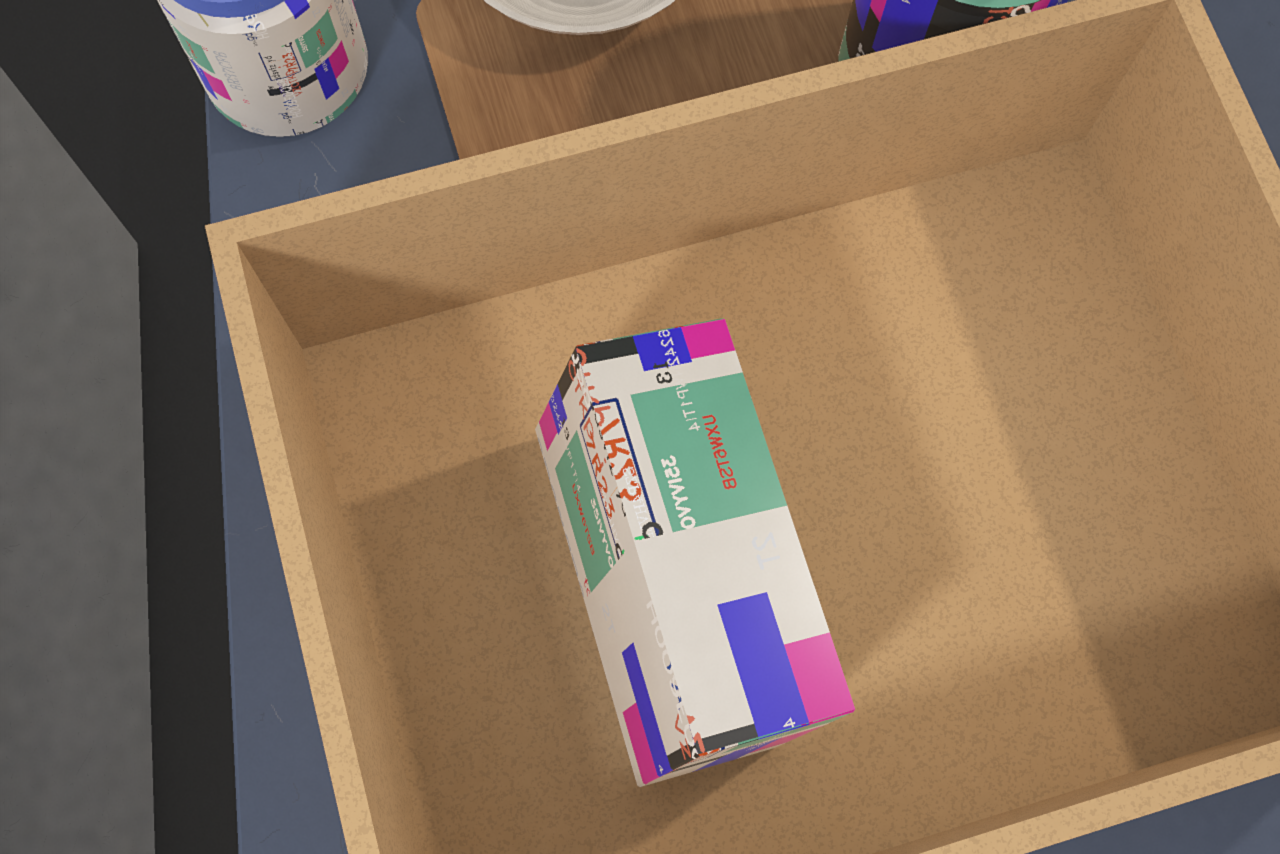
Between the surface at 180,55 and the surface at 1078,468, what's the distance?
113.0 cm

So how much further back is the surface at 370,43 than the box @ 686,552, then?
17.5 cm

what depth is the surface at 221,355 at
65.7 cm

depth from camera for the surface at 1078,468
64.3 cm

